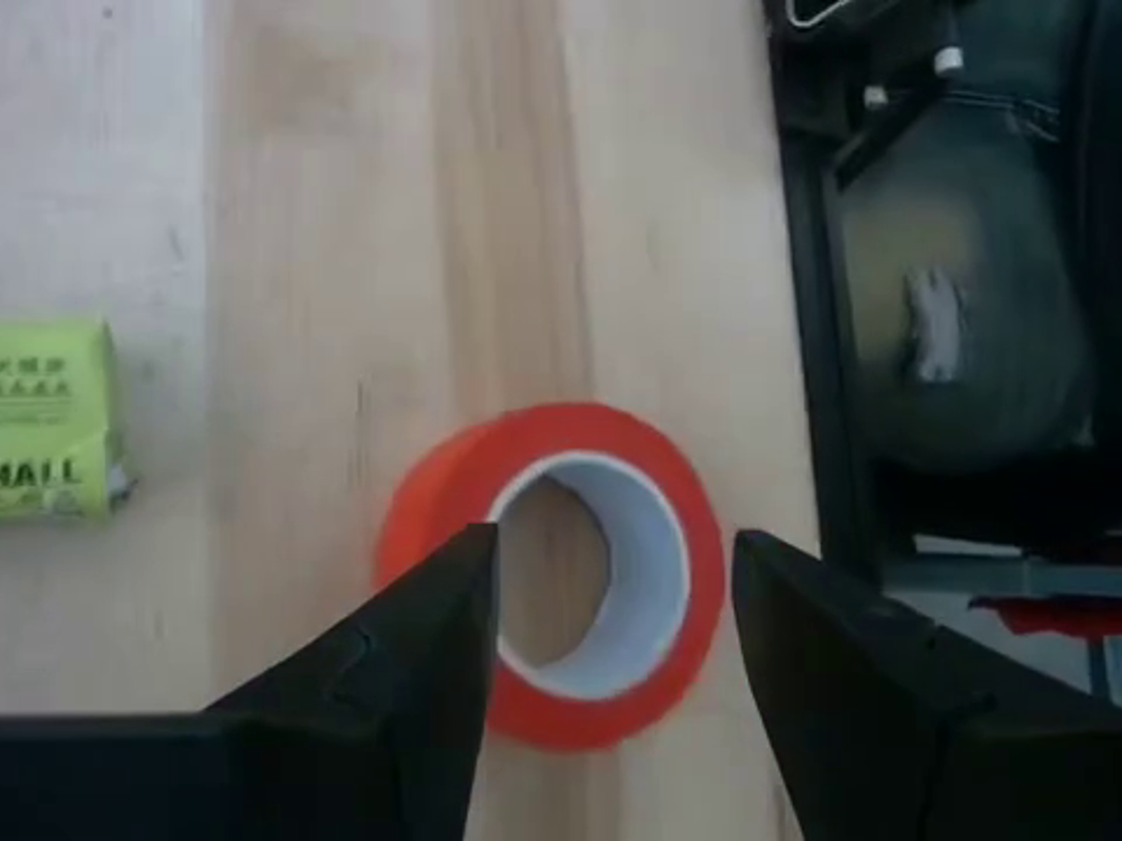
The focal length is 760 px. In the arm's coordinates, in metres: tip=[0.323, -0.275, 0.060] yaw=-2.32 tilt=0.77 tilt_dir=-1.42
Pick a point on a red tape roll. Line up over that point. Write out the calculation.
Red tape roll: at (555, 573)
Spot straight below the gripper: (497, 568)
Offset right in the picture ≈ 0.012 m
Offset up in the picture ≈ -0.001 m
Picture right, in the arm's axes = (cos(yaw), sin(yaw)) = (cos(-2.32), sin(-2.32)) = (-0.681, -0.732)
Picture up, in the arm's axes = (-sin(yaw), cos(yaw)) = (0.732, -0.681)
Move = offset right · picture right + offset up · picture up = 0.012 · (-0.681, -0.732) + (-0.001) · (0.732, -0.681) = (-0.009, -0.008) m
Target = tip + move = (0.323, -0.275) + (-0.009, -0.008) = (0.314, -0.283) m
Length of the move = √((-0.009)² + (-0.008)²) = 0.012 m
Lined up already (within 0.02 m)? 0.012 < 0.02, so yes
